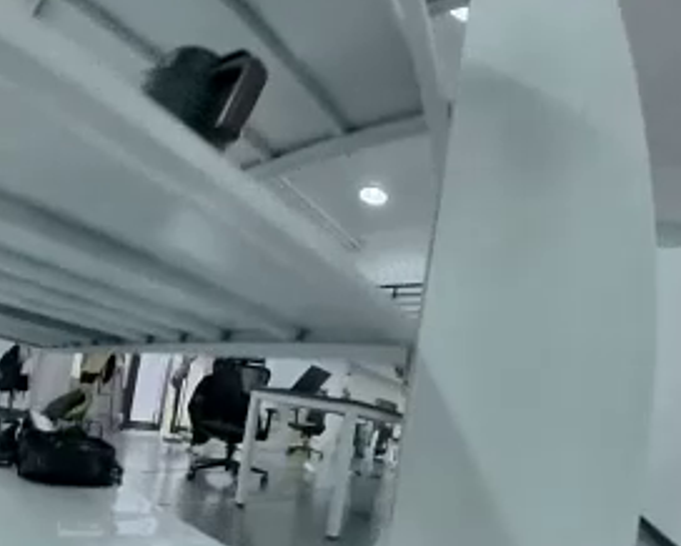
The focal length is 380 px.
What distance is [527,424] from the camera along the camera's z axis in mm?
264

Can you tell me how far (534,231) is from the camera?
13.28 inches

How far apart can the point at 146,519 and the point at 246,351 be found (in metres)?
0.397

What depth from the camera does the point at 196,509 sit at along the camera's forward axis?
1838 millimetres

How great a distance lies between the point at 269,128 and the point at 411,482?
75.1 centimetres

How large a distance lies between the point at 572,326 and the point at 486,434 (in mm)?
119

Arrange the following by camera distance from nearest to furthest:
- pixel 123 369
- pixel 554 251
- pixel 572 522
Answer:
pixel 572 522 → pixel 554 251 → pixel 123 369

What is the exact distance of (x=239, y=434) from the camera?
2787 mm

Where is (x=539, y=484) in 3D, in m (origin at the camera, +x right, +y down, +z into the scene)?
(0.156, 0.161, 0.236)

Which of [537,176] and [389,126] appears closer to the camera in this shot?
[537,176]

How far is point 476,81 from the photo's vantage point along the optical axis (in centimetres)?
46.5

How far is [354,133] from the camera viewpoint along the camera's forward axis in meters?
0.773

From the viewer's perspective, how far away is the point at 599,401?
0.793 ft

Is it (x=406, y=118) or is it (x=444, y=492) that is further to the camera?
(x=406, y=118)

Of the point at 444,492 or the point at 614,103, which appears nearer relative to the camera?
the point at 444,492

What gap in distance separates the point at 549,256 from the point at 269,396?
2.138m

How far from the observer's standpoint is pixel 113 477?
0.852 metres

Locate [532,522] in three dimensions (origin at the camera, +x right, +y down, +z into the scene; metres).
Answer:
(0.149, 0.190, 0.225)

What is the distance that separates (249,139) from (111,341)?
0.717 meters

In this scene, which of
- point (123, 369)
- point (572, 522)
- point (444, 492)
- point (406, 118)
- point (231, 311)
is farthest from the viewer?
point (123, 369)

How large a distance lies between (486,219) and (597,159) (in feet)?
0.421

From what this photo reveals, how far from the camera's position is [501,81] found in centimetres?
44.4

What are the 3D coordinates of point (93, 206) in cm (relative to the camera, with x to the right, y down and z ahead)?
(-21.3, -6.8, 32.7)
